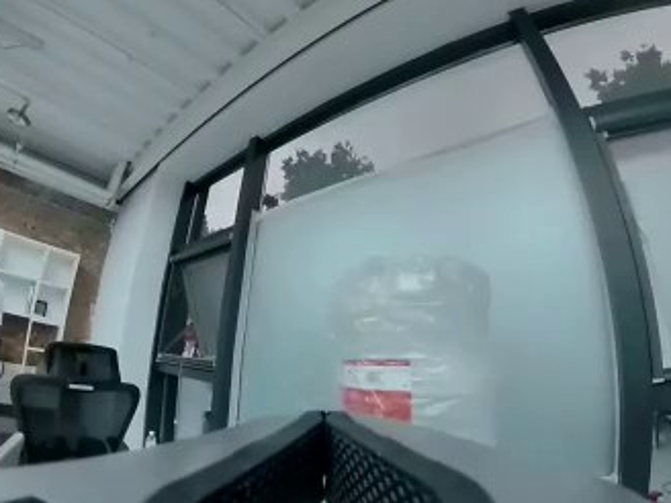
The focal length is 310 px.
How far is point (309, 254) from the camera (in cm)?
149.6
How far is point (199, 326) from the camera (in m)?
2.004
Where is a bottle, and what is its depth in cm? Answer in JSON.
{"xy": [412, 336], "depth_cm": 40.8}
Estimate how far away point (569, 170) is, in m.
0.872
